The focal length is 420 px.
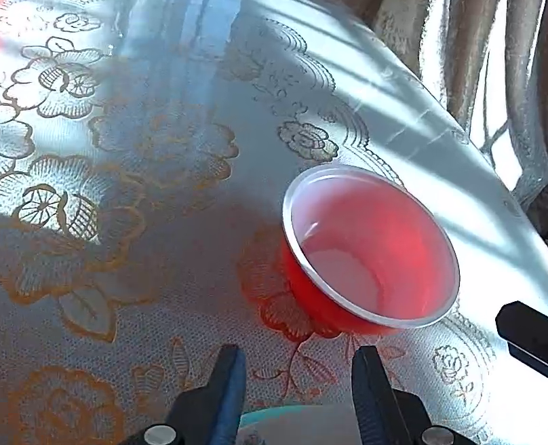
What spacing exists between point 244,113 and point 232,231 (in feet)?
0.452

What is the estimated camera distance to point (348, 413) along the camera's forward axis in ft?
0.531

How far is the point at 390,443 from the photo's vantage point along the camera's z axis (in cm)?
7.3

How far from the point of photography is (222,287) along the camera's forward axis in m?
0.239

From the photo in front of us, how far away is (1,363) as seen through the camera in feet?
0.538

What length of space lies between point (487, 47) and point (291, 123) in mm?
729

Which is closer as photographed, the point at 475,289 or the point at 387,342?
the point at 387,342

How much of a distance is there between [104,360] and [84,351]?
0.45 inches

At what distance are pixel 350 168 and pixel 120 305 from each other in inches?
6.44

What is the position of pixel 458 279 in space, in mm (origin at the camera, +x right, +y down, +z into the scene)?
(110, 33, 230)

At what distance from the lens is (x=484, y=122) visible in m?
1.016

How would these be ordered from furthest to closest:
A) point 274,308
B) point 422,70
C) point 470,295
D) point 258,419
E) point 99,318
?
point 422,70 > point 470,295 > point 274,308 > point 99,318 > point 258,419

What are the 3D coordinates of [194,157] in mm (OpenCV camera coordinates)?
(-59, -49, 303)

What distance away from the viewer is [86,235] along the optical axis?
9.01 inches

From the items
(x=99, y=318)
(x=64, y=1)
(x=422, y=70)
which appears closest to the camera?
(x=99, y=318)

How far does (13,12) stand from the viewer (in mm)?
364

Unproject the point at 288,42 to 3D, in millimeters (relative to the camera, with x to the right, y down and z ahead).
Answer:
(16, -232, 502)

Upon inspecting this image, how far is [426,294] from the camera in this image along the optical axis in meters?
0.238

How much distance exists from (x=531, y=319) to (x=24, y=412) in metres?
0.236

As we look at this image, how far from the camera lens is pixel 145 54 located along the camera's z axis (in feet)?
1.236

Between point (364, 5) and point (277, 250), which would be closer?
point (277, 250)

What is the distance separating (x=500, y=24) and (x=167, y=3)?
2.652 ft

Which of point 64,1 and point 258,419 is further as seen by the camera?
point 64,1
